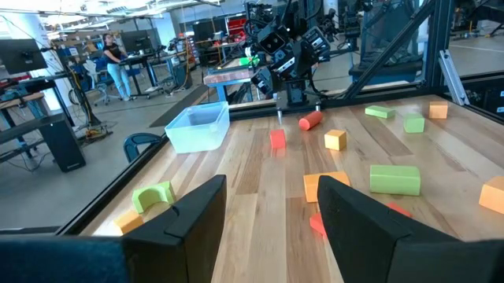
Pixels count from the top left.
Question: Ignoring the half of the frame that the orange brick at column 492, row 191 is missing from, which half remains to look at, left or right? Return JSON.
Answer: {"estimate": "right"}

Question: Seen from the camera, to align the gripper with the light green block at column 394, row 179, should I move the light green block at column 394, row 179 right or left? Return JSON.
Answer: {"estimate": "left"}

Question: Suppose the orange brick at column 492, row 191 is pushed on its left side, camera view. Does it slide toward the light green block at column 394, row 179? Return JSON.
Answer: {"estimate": "no"}

